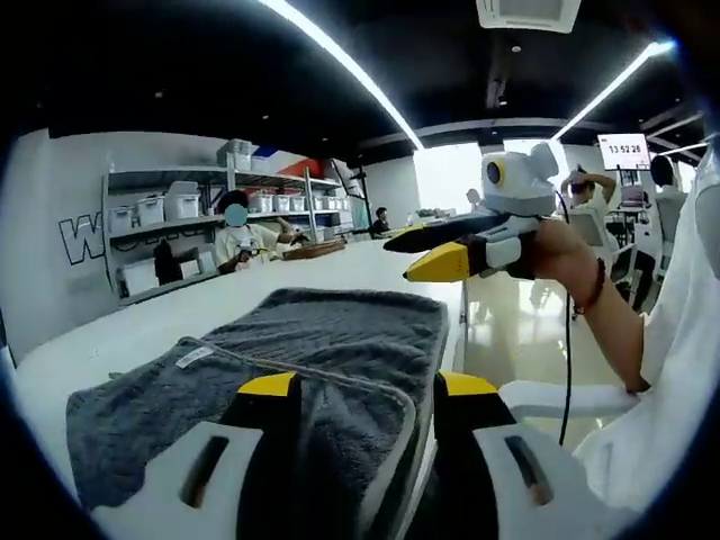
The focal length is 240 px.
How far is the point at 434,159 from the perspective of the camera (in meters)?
5.345

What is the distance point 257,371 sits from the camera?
0.196 metres

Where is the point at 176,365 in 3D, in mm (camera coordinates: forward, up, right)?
(196, -110, -218)

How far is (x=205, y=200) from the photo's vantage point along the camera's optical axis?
250.6 centimetres

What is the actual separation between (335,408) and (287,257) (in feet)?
4.315

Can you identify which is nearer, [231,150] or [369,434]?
[369,434]

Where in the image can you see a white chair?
[546,396]

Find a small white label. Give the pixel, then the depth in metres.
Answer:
(194,357), 0.216 metres

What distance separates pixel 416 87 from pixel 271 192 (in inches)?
115.57

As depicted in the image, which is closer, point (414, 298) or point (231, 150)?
point (414, 298)

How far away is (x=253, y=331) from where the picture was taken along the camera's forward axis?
1.034ft

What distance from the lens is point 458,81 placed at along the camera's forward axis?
261.6 cm

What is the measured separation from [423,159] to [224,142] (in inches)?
179.65

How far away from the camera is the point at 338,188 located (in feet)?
15.961

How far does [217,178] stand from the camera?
7.828 feet

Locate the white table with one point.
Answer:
[135,332]

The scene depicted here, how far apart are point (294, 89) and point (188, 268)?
2.566 metres

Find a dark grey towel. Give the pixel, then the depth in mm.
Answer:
(326, 326), 306 mm

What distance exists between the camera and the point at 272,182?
129.75 inches

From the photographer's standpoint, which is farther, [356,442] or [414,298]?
[414,298]

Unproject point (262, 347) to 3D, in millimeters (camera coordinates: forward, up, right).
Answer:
(259, -93, -122)
